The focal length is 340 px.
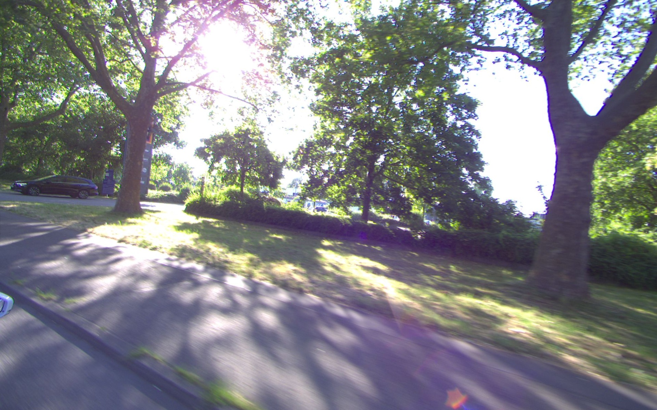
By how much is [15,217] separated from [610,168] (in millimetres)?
29030

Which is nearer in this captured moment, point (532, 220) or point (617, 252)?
point (617, 252)

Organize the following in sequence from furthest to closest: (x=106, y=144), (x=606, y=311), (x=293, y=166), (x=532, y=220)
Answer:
(x=106, y=144)
(x=293, y=166)
(x=532, y=220)
(x=606, y=311)

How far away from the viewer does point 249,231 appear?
16.3 m

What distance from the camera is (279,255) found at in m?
9.64

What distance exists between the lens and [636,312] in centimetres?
743

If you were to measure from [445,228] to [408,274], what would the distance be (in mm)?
9545

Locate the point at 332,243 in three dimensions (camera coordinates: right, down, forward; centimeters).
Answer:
(12, 124, 1478)

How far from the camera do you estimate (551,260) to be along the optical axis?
23.2ft

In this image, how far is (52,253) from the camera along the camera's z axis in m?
6.95

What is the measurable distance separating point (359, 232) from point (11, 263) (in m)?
12.8

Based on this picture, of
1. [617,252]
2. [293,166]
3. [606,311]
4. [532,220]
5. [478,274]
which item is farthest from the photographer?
[293,166]

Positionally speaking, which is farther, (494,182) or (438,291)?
(494,182)

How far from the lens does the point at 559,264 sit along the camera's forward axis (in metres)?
6.99

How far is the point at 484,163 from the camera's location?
1807 centimetres

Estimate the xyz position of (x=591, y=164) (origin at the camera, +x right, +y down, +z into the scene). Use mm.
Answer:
(5230, -968, 6765)

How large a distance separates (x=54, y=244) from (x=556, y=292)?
1121 cm

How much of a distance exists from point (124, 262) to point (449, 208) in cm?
1297

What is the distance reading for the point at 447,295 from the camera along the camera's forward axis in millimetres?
6752

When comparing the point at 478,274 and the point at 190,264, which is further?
the point at 478,274

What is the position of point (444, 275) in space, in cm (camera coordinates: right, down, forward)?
(330, 169, 972)

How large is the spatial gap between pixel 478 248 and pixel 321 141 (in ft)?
30.7

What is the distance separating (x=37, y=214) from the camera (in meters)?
13.1
